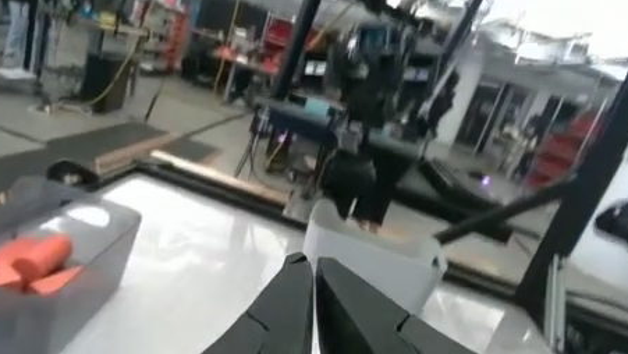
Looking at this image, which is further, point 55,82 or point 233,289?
point 55,82

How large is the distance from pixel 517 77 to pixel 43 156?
11.129ft

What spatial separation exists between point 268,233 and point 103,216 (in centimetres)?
22.4

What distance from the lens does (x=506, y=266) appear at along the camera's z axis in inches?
29.49

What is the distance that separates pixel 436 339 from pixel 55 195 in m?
0.49

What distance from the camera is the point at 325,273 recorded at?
0.307ft

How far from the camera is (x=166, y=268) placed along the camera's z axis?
439 mm

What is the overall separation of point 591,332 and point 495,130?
10.656 feet

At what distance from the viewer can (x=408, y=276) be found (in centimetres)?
57.1

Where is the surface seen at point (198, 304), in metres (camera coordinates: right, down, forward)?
(-0.105, 0.116, 0.398)

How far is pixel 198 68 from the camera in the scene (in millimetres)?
4398

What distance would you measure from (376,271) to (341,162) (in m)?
0.24

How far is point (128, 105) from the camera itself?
3573 millimetres

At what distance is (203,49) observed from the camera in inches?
171.02

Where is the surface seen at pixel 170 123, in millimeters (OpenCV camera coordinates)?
(-1135, -422, 3491)

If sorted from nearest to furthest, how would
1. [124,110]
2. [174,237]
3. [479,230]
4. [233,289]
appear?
[233,289] < [174,237] < [479,230] < [124,110]

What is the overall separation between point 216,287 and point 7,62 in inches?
166.41

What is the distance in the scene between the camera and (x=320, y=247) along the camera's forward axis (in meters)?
0.58

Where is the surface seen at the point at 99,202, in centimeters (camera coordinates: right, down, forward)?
(-22.0, 2.6, 44.3)

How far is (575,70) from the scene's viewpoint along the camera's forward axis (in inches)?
142.59

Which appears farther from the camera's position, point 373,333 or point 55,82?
point 55,82

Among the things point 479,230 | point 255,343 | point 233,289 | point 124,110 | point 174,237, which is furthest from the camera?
point 124,110
